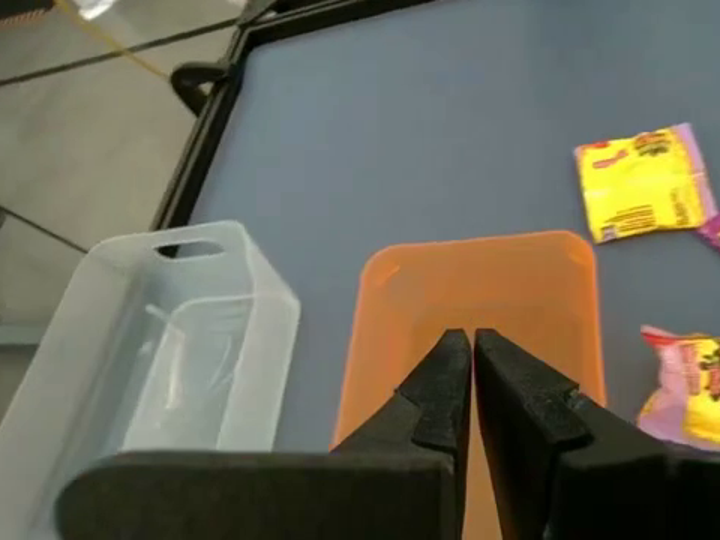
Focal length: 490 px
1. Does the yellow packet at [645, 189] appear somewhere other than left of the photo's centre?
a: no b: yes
b
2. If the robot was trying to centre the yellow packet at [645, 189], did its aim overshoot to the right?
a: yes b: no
b
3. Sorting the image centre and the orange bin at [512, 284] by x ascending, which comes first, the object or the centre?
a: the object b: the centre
b
